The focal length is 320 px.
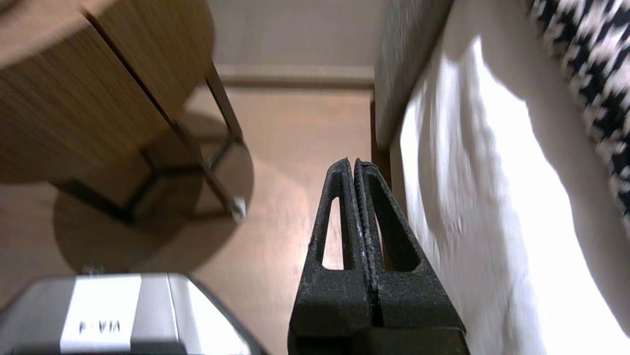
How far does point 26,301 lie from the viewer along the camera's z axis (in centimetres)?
51.0

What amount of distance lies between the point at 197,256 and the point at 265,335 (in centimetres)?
22.3

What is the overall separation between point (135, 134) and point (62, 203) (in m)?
0.56

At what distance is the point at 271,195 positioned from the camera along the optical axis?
0.77 metres

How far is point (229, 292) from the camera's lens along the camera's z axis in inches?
26.12

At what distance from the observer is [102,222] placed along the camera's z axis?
2.422 ft

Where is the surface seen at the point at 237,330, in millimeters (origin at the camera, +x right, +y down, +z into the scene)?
(-121, 234, 489)

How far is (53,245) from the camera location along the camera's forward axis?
712 millimetres

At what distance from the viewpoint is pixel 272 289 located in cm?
66.2

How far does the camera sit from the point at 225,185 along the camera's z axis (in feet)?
2.57

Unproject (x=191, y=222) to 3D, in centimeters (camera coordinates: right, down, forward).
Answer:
(-29.1, 10.1, 73.8)

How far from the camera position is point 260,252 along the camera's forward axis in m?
0.70

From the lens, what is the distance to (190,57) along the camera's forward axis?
0.40 m

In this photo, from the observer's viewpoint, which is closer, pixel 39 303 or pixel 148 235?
pixel 39 303

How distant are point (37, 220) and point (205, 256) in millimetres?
425

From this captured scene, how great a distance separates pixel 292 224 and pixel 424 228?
34.8cm

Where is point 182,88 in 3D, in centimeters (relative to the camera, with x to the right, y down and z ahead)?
(-17.2, -11.7, 40.5)

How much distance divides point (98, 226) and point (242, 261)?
359mm

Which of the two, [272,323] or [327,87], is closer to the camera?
[272,323]

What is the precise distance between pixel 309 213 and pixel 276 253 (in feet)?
0.39

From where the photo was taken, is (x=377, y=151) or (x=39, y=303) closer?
(x=39, y=303)
